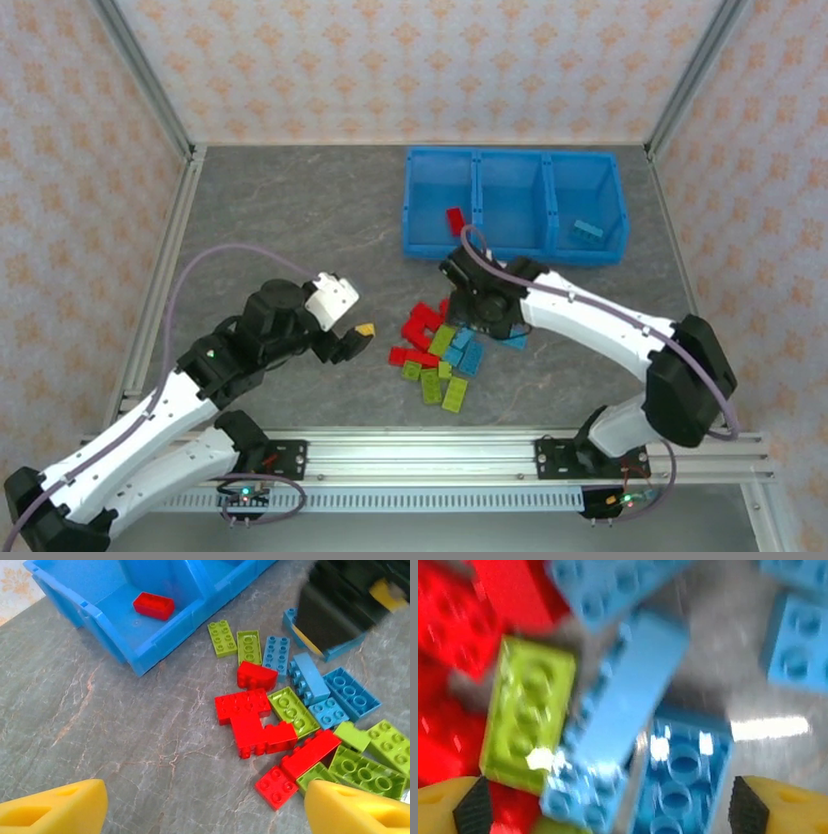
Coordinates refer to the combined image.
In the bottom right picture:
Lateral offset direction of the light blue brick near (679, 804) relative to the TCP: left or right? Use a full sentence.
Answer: The light blue brick near (679, 804) lies to the gripper's right.
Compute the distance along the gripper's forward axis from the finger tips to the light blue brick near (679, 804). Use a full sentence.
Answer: The along-axis distance from the fingertips to the light blue brick near (679, 804) works out to 5.2 centimetres.
